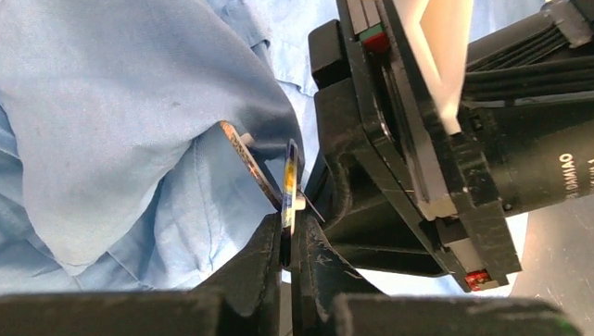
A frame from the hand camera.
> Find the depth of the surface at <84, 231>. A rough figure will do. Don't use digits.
seventeen centimetres
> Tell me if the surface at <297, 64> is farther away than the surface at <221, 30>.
yes
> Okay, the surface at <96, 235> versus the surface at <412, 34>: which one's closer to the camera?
the surface at <412, 34>
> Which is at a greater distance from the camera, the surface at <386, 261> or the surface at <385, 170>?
the surface at <386, 261>
